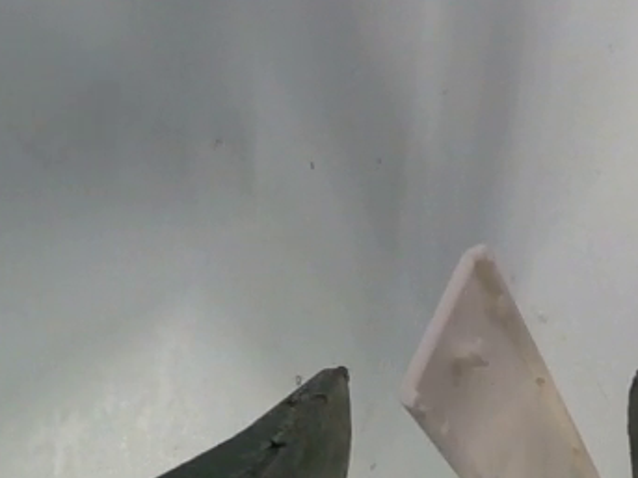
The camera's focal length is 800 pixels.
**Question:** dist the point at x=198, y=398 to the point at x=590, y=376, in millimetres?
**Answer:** around 147mm

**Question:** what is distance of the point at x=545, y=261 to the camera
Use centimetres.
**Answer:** around 24.1cm

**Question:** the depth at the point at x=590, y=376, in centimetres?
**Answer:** around 26.4cm

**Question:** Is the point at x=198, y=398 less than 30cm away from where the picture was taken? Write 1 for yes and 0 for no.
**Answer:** 1

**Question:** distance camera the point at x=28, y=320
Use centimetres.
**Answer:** around 15.6cm

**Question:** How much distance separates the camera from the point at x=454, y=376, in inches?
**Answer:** around 4.7in

